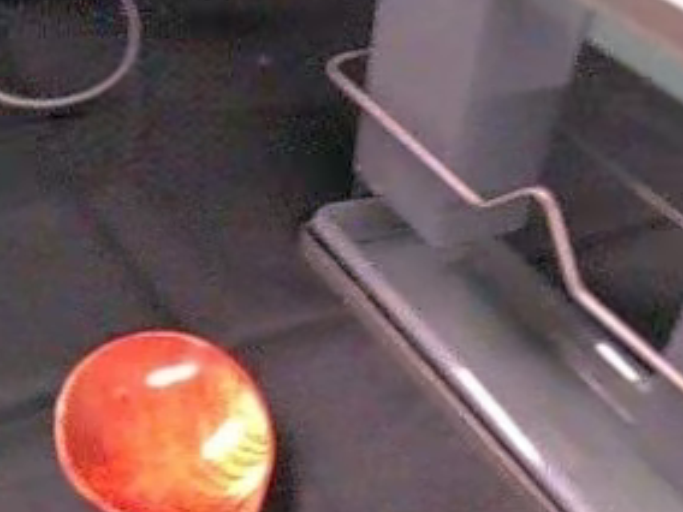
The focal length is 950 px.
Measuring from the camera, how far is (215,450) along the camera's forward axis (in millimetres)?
282

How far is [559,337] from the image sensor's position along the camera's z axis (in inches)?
13.85

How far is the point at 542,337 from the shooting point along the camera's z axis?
1.158 ft

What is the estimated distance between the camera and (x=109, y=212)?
15.28 inches

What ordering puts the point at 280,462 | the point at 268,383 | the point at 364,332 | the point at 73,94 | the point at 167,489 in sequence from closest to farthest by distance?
1. the point at 167,489
2. the point at 280,462
3. the point at 268,383
4. the point at 364,332
5. the point at 73,94

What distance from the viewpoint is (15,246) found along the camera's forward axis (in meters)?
0.362

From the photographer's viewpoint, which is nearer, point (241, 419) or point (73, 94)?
point (241, 419)

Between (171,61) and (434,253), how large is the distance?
7.73 inches

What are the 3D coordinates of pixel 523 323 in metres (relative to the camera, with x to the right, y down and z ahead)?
(0.070, 0.026, 0.360)

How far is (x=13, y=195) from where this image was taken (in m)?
0.387

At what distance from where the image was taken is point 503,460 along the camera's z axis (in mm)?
299

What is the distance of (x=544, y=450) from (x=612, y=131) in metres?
0.269

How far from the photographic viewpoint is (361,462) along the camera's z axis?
0.983ft

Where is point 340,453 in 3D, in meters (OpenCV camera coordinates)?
(0.000, 0.063, 0.301)

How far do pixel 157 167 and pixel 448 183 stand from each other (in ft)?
0.533

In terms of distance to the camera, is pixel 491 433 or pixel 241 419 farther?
pixel 491 433

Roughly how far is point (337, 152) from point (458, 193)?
151mm

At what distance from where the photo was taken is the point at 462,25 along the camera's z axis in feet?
0.940

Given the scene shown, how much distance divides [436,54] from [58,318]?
0.158 metres

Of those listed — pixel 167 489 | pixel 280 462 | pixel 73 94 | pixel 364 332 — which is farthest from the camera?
pixel 73 94

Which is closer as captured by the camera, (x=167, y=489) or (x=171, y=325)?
(x=167, y=489)

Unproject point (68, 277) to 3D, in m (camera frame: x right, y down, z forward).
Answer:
(-0.100, 0.008, 0.353)
